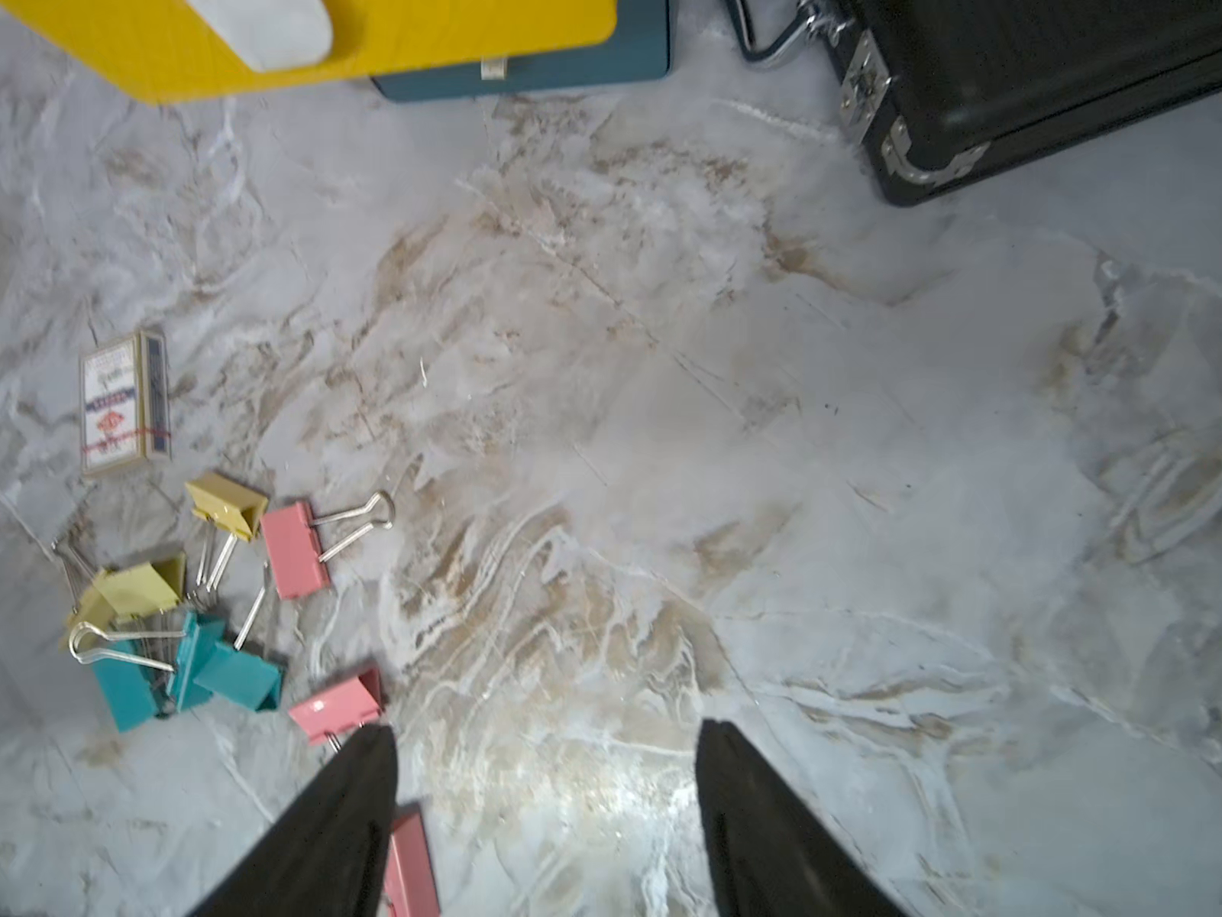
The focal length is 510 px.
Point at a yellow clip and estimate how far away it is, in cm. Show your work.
Pixel: (225, 501)
Edges: (185, 484), (259, 520)
Size in pixels = √((259 − 185)² + (520 − 484)²) = 82 px
True size ≈ 5.3 cm
Depth = focal length × true size ÷ size in pixels = 510 × 5.3 ÷ 82 = 33.0 cm
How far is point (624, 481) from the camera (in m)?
0.274
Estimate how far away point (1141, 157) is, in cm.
22.8
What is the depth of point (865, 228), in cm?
25.6
